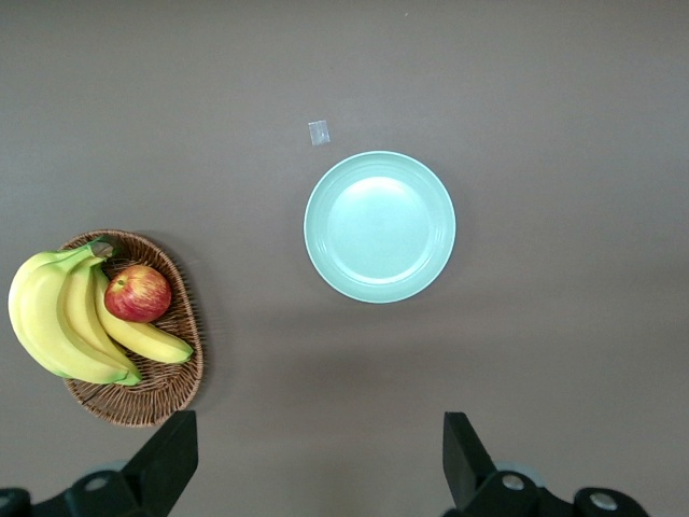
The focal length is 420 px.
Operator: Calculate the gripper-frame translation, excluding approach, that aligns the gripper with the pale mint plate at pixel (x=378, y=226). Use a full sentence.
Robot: For a straight-on approach to the pale mint plate, shift the end effector 5.1 cm right and 7.6 cm up.
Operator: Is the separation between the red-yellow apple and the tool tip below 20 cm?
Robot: no
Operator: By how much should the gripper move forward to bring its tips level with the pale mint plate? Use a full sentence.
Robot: Along where the gripper points, the separation between its tips and the pale mint plate is 40.6 cm.
